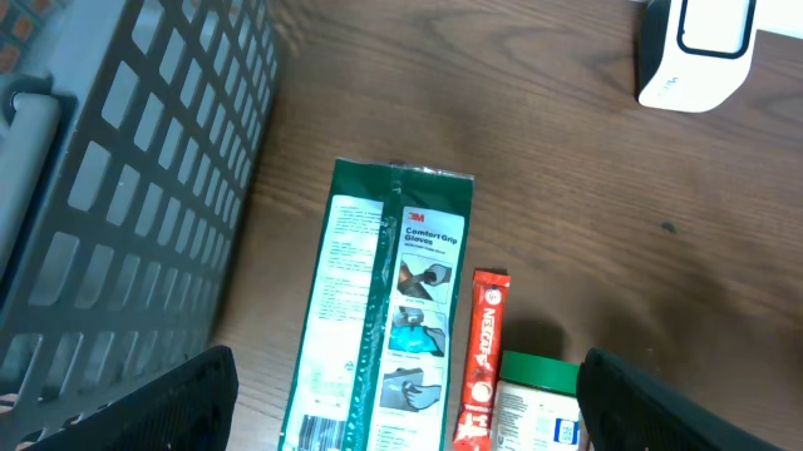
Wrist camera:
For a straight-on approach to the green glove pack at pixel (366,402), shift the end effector three centimetres to the left and twenty-one centimetres down.
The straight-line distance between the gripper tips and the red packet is thirty centimetres.
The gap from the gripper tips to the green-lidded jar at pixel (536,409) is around twenty-five centimetres.
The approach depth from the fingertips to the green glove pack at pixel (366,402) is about seventeen centimetres.
